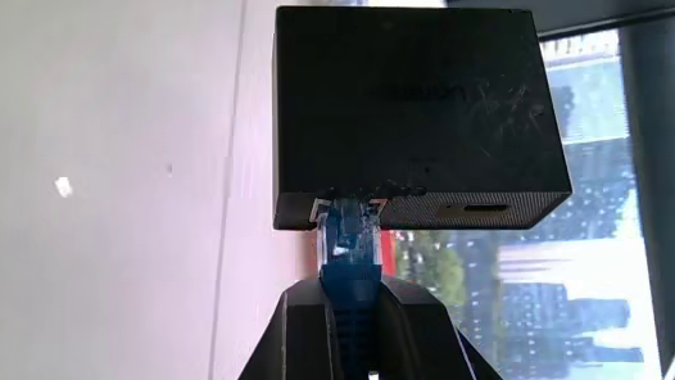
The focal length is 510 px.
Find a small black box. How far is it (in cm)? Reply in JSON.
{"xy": [418, 111], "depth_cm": 9.7}
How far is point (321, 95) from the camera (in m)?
0.10
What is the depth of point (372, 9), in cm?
10.5
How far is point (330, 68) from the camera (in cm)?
10.0
